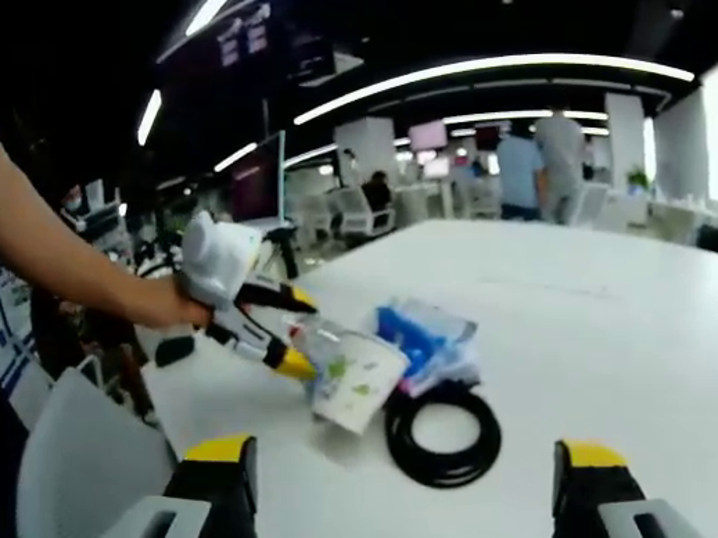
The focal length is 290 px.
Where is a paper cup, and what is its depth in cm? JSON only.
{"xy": [361, 377], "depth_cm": 24.7}
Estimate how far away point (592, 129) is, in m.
3.802
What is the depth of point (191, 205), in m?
4.690
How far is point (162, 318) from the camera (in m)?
0.220
